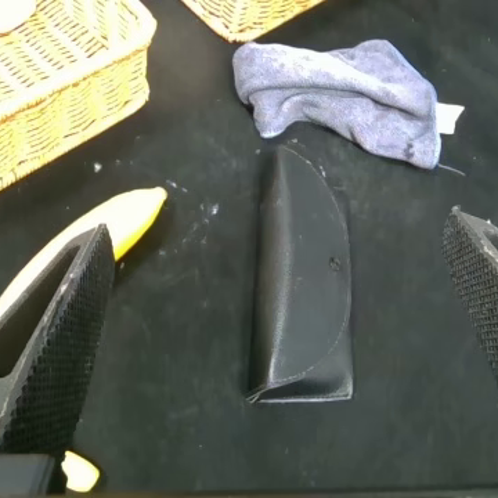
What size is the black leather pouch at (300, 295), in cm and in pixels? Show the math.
True size ≈ 16.9 cm
Opposite edges: (300, 157), (300, 401)
Size in the image = 401 − 157 = 244 px
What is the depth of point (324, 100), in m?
0.365
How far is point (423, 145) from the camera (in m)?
0.382
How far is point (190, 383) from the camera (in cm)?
27.5
